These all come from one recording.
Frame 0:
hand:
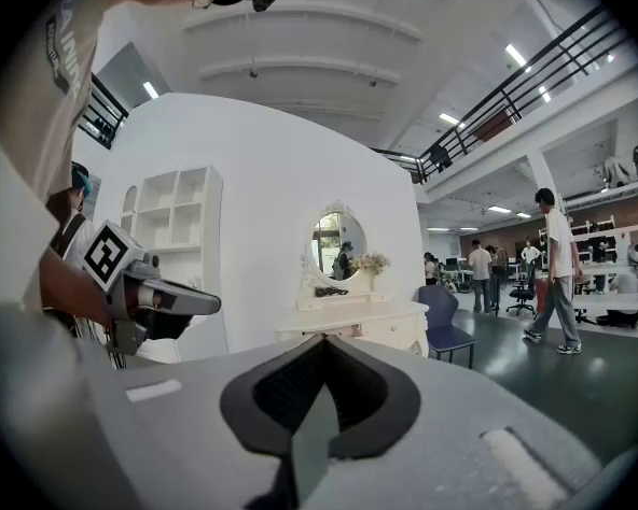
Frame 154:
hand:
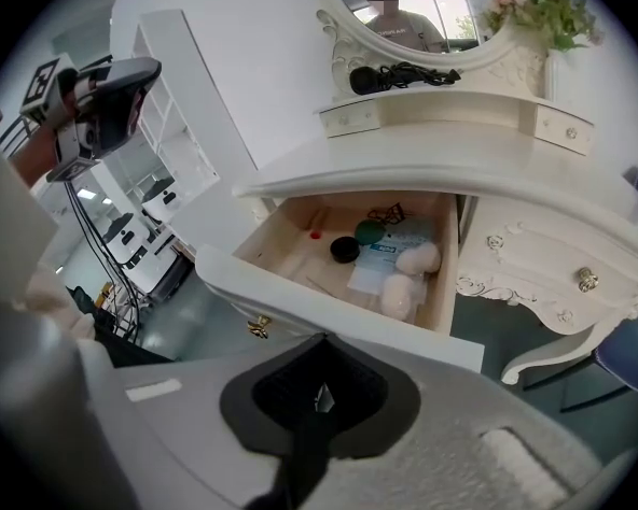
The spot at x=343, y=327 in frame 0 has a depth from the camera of 93.1 centimetres.
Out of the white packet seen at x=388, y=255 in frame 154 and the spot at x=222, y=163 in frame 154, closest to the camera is the white packet seen at x=388, y=255 in frame 154.
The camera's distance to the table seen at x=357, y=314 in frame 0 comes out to 94.4 centimetres.
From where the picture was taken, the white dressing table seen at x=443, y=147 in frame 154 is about 16.5 centimetres away.
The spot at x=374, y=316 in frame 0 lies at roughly 87.8 centimetres from the camera.
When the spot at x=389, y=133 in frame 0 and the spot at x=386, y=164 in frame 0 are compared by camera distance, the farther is the spot at x=389, y=133 in frame 0.
